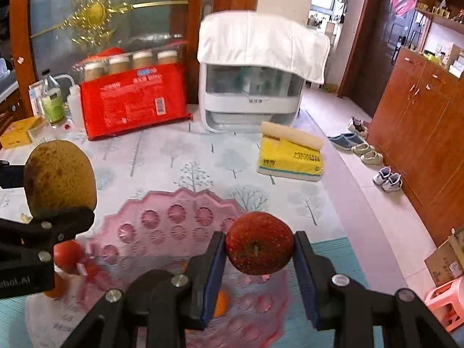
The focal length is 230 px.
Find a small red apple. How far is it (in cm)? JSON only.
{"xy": [260, 243], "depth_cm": 10.3}
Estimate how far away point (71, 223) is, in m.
0.104
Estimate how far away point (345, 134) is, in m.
2.108
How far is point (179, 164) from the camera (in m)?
0.471
